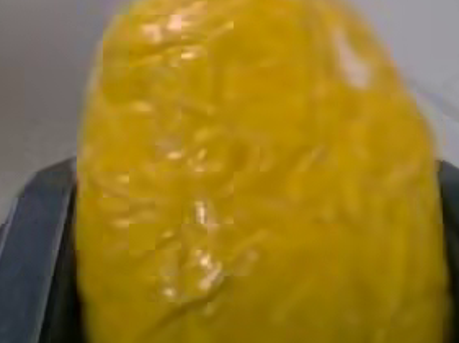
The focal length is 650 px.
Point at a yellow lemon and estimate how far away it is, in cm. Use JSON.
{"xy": [267, 291], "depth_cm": 5.7}
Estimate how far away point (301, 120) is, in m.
0.064
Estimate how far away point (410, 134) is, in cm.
6.9
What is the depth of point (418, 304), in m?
0.061
